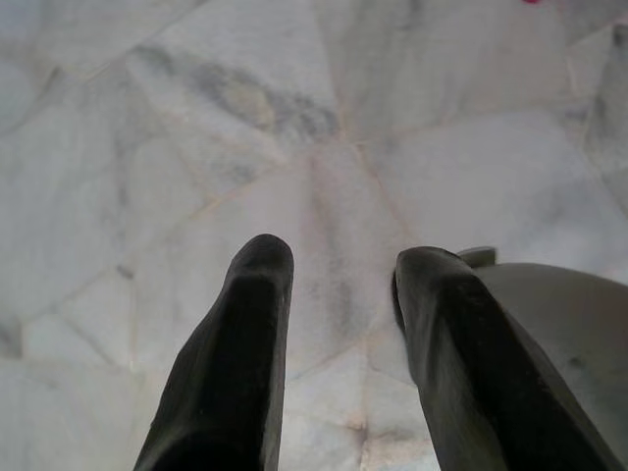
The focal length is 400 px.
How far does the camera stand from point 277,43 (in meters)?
0.660

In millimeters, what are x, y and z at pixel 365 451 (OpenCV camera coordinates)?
(74, 325, 599)

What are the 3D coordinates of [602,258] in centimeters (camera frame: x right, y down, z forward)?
(43.6, 3.4, 60.4)

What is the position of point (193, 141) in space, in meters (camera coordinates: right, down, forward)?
(-0.202, -0.155, 0.658)

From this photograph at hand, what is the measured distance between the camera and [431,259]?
0.091m

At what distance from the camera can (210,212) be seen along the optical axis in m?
0.642

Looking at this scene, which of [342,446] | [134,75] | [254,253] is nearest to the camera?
[254,253]

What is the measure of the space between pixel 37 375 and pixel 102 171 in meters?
0.350

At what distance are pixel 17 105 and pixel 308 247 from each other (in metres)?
0.612

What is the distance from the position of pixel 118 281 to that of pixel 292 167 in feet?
1.114

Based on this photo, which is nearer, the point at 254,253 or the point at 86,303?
the point at 254,253

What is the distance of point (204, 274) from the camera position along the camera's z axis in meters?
0.639

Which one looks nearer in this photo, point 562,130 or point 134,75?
point 562,130

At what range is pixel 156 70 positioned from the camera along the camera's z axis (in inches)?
27.00

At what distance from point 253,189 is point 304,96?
172 mm

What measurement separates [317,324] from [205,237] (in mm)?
224

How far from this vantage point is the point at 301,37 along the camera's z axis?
657 millimetres

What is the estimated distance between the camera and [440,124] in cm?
63.0

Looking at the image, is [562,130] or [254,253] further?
[562,130]

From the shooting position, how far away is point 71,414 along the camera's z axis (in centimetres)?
64.4

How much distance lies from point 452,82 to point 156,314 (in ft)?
1.972

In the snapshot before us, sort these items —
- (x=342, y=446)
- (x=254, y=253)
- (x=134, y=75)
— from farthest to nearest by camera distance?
(x=134, y=75), (x=342, y=446), (x=254, y=253)

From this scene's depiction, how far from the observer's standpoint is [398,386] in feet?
1.971
